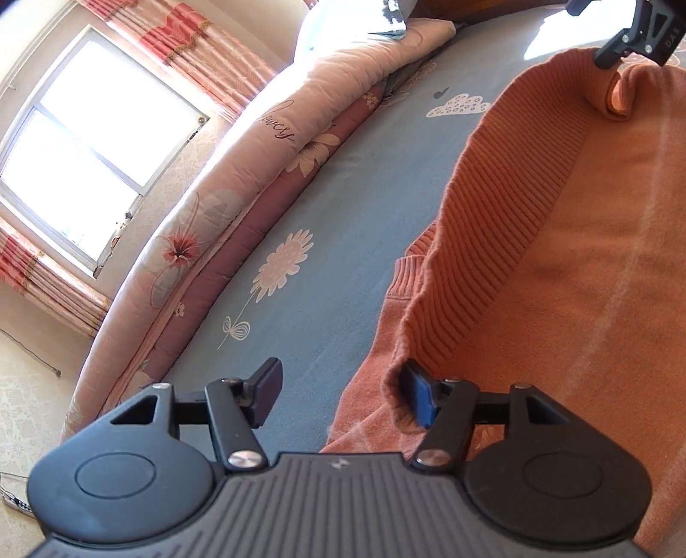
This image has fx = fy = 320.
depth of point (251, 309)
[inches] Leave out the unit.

20.4

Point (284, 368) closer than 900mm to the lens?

yep

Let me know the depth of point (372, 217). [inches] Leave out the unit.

16.5

